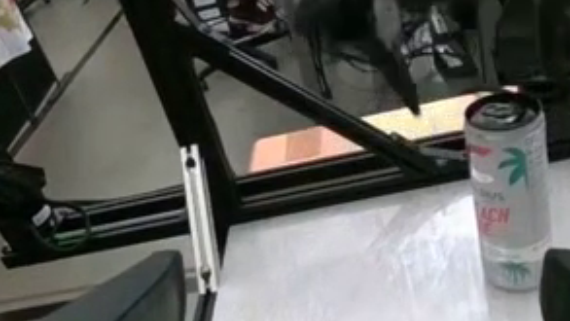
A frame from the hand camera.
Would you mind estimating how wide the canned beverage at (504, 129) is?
54 mm
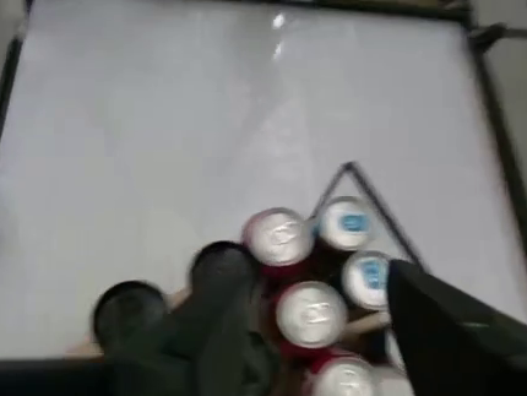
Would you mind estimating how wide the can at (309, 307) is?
61 mm
